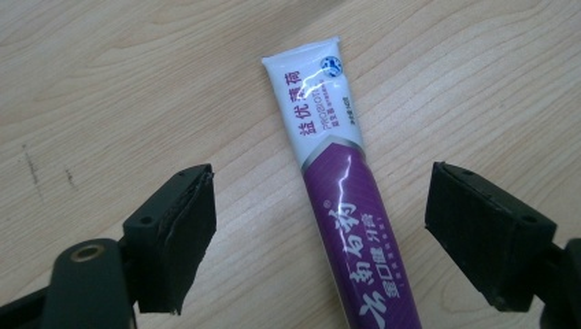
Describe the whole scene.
A purple and white toothpaste tube with Chinese writing lies on a light wood-grain surface. Two black gripper fingers reach in from the left and right, on either side of the tube. The surface has a couple of small dark scuff marks on the left.
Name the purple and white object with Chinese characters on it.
It is a tube of toothpaste.
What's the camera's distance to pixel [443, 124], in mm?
roughly 160mm
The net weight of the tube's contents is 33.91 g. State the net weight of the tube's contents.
33.91 g
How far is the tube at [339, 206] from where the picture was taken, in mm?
roughly 136mm
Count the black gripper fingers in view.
Two
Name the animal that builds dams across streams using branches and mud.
The beaver
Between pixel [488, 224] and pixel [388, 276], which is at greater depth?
pixel [388, 276]
